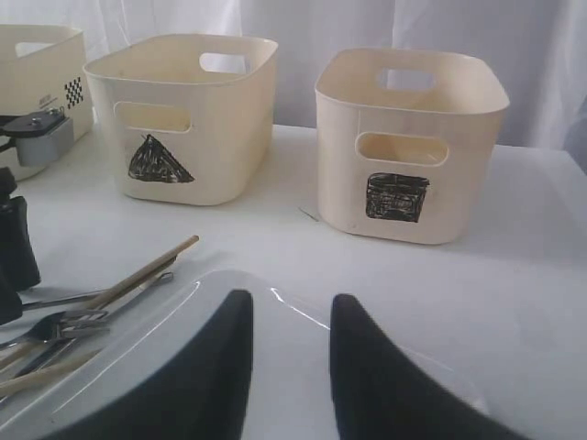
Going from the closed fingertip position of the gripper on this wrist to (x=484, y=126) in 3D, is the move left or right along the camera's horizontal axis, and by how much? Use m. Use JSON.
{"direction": "right", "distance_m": 0.146}

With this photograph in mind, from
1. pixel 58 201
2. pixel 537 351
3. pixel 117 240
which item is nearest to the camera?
pixel 537 351

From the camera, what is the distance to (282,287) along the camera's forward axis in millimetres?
377

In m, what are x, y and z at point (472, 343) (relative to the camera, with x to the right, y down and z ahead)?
(0.129, 0.100, 0.326)

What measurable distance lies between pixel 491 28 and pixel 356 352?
614mm

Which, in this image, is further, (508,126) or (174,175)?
(508,126)

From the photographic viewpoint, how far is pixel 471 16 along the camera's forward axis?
587 mm

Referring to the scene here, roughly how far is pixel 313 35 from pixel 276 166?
0.21 metres

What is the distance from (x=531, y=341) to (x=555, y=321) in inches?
1.33

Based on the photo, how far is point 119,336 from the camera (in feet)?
1.05

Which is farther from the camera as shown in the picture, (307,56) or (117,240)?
(307,56)

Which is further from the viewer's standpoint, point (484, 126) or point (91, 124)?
point (91, 124)

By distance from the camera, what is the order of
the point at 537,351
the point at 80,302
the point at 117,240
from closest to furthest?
the point at 537,351 < the point at 80,302 < the point at 117,240

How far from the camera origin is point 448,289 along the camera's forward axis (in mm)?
376

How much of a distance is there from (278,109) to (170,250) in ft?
1.19

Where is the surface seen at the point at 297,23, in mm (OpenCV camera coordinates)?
(7, -255, 642)

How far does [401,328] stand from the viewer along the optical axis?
1.109ft

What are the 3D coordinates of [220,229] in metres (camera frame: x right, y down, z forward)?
(-0.072, 0.026, 0.454)

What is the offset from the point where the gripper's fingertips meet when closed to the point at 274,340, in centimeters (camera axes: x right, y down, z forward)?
(-1.2, 6.7, 20.7)

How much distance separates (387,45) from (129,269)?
0.45 metres

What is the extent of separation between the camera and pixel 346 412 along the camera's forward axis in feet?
0.31

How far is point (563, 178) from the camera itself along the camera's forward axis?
21.32 inches

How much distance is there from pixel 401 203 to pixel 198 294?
191 millimetres

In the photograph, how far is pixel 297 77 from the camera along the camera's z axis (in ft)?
2.24

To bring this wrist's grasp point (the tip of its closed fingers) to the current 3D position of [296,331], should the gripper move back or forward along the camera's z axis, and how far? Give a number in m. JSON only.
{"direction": "forward", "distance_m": 0.215}

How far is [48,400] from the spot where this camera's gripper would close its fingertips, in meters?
0.24

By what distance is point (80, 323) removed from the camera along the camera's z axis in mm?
337
